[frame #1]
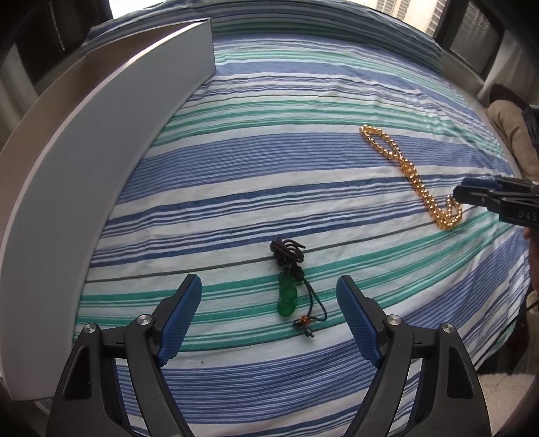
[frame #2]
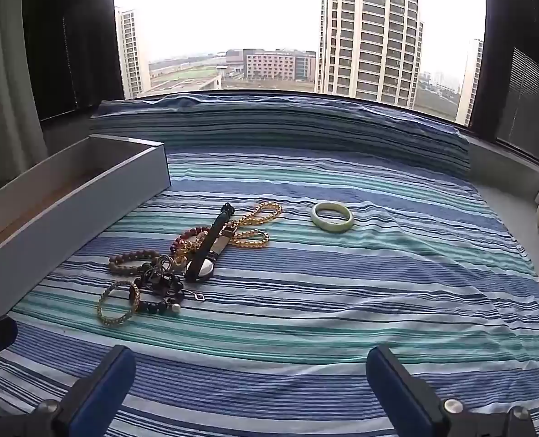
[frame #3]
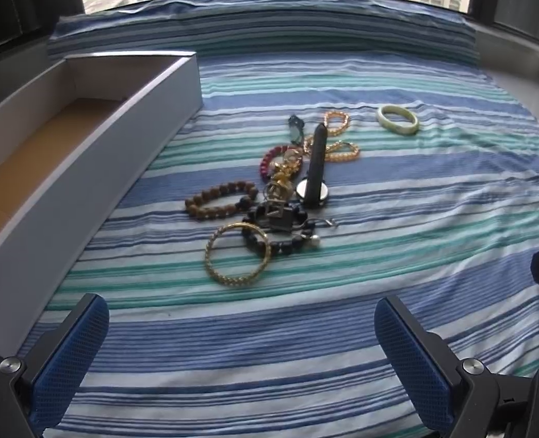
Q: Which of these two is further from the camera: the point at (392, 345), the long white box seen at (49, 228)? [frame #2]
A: the long white box seen at (49, 228)
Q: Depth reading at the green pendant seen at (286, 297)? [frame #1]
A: 0.140 m
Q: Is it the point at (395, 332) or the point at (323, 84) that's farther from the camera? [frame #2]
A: the point at (323, 84)
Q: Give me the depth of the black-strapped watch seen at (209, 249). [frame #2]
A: 0.369 m
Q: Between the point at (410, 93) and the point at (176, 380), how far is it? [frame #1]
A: 0.551 m
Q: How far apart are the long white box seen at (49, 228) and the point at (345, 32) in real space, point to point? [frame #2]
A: 0.898 m
